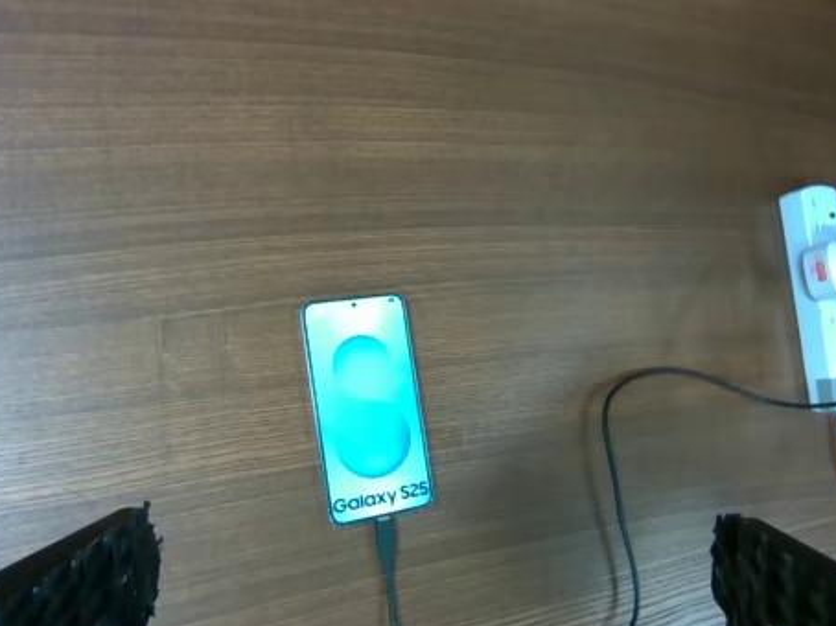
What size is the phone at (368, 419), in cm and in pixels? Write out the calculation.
Real span: about 14.4 cm
Edges: (351, 299), (383, 514)
Span in pixels = sqrt((383 - 351)^2 + (514 - 299)^2) = 217 px
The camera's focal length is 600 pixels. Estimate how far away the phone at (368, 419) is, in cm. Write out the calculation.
Depth = focal length * real span / span in pixels = 600 * 14.4 / 217 = 39.8 cm
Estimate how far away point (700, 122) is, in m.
0.54
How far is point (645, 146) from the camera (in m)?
0.51
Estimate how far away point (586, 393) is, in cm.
46.3
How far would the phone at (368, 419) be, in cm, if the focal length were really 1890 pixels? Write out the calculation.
Depth = focal length * real span / span in pixels = 1890 * 14.4 / 217 = 125.4 cm
